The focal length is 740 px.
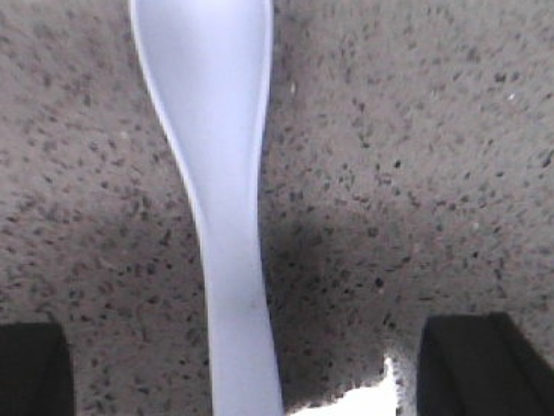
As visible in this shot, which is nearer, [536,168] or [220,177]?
[220,177]

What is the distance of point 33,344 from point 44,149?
4.76 inches

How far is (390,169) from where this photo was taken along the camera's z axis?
0.719 feet

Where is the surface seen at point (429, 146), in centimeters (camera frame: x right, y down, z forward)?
(4.5, -1.8, 22.1)

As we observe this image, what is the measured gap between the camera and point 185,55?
0.661 feet

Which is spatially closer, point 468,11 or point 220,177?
point 220,177

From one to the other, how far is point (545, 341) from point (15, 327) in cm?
16.2

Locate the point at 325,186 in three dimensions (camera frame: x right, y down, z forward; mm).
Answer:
(14, -6, 217)

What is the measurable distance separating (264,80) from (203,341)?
0.074 metres

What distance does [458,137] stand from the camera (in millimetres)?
222

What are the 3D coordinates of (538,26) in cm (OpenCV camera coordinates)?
(7.8, -5.4, 22.6)

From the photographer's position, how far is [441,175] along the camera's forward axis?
22.0 centimetres

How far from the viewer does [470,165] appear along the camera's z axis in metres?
0.221

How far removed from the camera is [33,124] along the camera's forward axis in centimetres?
21.1

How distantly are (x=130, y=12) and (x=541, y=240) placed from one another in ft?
0.441

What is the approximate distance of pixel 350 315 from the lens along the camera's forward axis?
214 mm

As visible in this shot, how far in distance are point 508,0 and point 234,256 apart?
0.376ft

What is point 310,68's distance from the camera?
22.0 centimetres

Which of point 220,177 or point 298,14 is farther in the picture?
point 298,14

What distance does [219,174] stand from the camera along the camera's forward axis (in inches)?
7.73

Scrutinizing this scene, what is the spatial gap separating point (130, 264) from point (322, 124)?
69 millimetres
